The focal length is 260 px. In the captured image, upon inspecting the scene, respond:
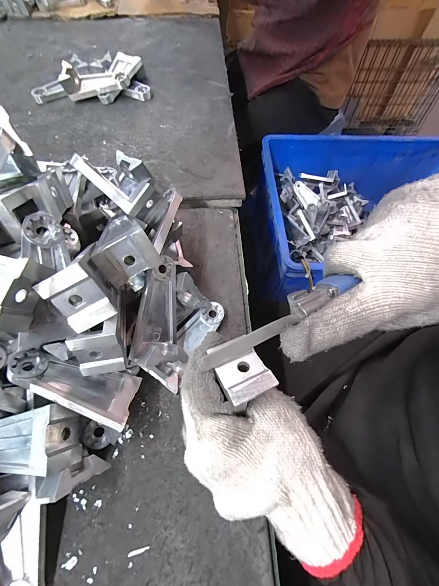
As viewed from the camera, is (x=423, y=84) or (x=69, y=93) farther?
(x=423, y=84)

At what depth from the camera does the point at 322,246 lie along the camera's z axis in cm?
73.0

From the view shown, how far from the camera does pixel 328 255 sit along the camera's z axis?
0.671 ft

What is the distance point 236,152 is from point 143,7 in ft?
1.69

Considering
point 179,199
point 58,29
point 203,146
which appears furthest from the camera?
point 58,29

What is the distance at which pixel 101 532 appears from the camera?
0.21 meters

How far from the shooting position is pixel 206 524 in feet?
0.70

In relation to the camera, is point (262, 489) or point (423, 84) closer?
point (262, 489)

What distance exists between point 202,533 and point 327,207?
75.2 cm

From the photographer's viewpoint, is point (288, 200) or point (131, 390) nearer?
point (131, 390)

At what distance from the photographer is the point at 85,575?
19.6 cm

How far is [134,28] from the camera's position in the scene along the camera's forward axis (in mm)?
540

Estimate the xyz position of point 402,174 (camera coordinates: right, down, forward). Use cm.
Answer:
(52.7, -34.0, 76.3)

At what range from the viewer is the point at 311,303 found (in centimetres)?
18.9

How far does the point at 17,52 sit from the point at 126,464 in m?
0.71

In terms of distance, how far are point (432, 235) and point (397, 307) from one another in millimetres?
51

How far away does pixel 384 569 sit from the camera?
6.19 inches

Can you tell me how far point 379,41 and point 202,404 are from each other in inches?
66.93

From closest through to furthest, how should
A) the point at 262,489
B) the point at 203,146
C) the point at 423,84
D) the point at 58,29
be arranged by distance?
the point at 262,489 < the point at 203,146 < the point at 58,29 < the point at 423,84

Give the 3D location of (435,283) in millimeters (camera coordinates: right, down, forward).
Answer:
(134, -6, 165)

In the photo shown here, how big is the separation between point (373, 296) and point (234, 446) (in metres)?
0.13

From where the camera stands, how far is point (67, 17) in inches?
21.70

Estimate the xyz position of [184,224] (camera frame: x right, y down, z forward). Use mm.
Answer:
(-43, -85, 330)
